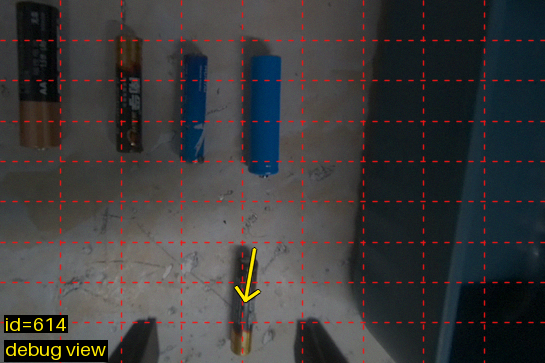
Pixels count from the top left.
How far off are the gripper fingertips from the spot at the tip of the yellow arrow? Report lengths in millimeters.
60 millimetres

